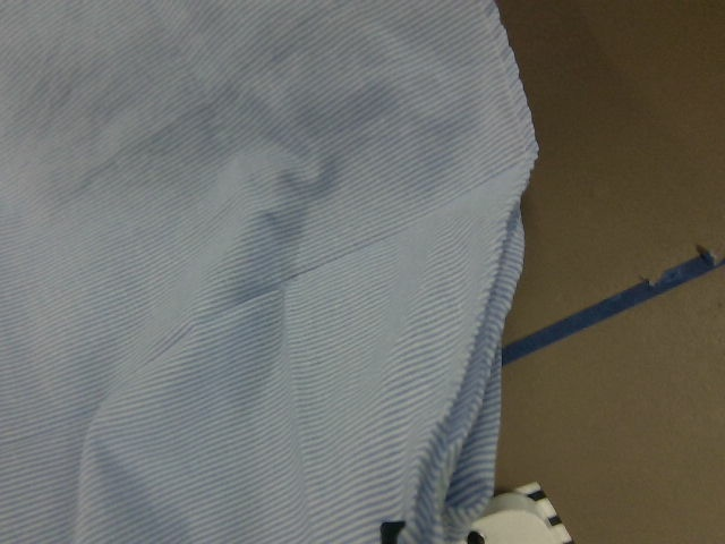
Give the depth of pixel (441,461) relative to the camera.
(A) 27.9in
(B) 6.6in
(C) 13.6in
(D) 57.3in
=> B
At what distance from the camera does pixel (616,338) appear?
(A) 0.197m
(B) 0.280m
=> B
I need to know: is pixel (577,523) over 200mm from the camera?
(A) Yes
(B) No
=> A
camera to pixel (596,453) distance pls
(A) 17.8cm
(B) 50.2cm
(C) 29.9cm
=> C
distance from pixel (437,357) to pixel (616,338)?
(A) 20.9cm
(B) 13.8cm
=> B
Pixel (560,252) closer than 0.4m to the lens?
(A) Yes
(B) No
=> A
